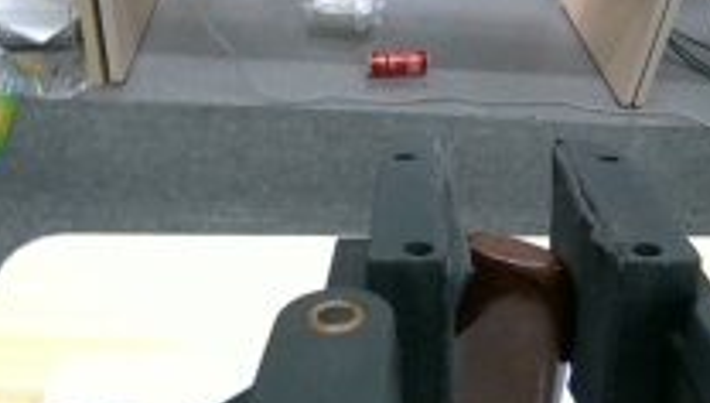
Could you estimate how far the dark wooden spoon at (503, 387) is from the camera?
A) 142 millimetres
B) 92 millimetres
B) 92 millimetres
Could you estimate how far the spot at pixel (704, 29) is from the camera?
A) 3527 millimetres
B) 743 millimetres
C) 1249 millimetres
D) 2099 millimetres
D) 2099 millimetres
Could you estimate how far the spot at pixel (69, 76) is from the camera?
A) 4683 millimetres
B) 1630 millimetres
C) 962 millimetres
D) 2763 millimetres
B) 1630 millimetres
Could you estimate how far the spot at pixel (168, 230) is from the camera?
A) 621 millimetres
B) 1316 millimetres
B) 1316 millimetres
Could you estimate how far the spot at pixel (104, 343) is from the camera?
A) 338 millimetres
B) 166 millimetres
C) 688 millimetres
A) 338 millimetres
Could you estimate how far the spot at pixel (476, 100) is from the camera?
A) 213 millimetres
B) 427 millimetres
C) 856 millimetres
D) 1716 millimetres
D) 1716 millimetres
